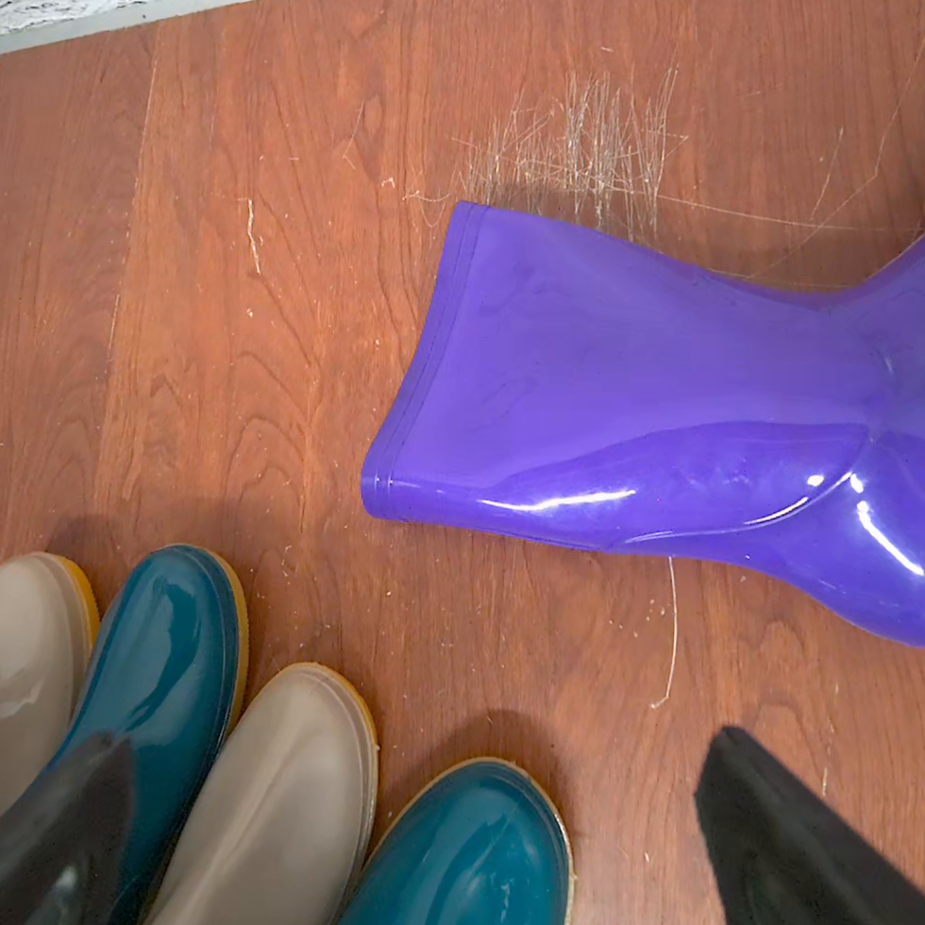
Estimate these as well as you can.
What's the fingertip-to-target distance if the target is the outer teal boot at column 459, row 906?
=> 216 mm.
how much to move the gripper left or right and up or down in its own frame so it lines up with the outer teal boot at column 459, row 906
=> Right 16 mm; down 198 mm.
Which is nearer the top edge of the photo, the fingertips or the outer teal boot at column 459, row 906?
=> The fingertips.
